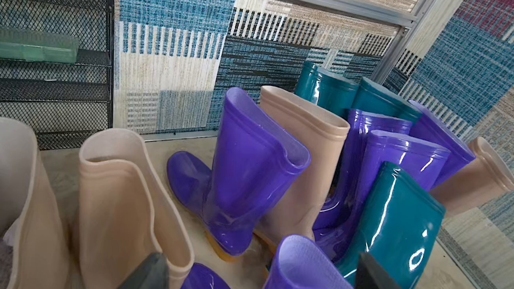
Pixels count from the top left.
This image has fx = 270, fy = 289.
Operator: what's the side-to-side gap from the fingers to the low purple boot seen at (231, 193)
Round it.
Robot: Left: 0.05 meters.
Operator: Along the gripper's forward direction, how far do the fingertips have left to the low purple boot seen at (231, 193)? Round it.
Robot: About 0.24 meters.
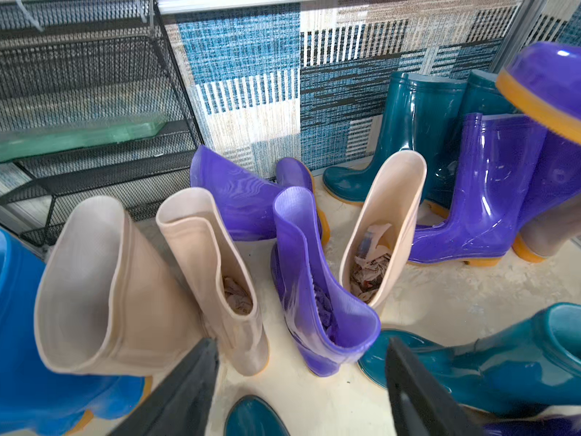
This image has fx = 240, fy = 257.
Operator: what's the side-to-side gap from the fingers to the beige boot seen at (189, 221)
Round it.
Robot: Left: 0.11 meters.
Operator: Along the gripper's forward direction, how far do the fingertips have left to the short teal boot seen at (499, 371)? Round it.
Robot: About 0.09 meters.
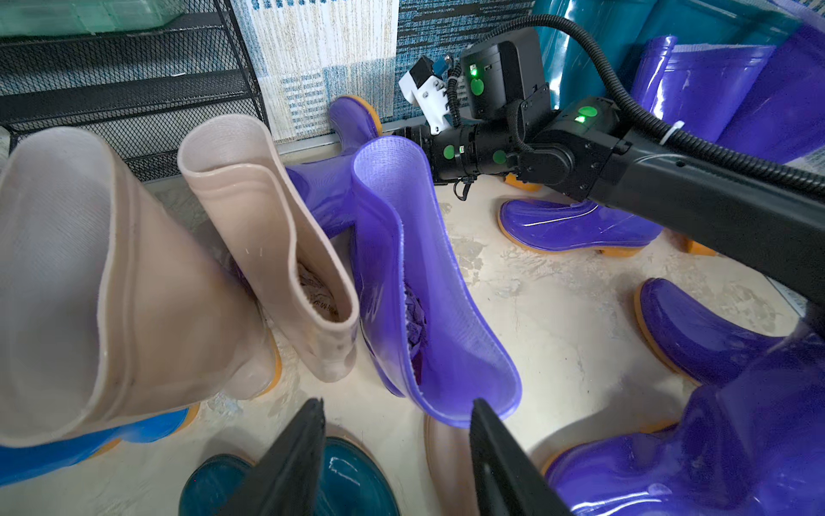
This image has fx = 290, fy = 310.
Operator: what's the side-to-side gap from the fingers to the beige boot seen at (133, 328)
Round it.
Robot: Left: 0.13 meters.
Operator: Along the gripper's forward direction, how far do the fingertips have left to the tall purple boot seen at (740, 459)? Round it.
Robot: About 0.08 meters.
